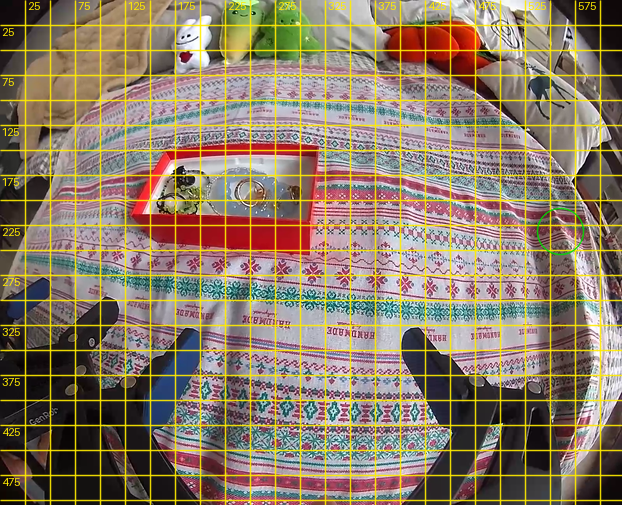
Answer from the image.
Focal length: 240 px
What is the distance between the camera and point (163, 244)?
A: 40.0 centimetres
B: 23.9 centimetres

B

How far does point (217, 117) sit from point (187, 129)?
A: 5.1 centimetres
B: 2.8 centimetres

A

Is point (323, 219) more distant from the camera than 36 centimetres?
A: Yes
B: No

B

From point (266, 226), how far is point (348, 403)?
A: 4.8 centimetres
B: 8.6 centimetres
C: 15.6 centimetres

C

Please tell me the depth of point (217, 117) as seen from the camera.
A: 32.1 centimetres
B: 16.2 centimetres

A

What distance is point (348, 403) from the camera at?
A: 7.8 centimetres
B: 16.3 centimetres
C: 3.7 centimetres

B

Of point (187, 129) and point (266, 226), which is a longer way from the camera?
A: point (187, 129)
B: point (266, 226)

A

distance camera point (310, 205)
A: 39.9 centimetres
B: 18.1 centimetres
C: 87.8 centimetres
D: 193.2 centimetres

B

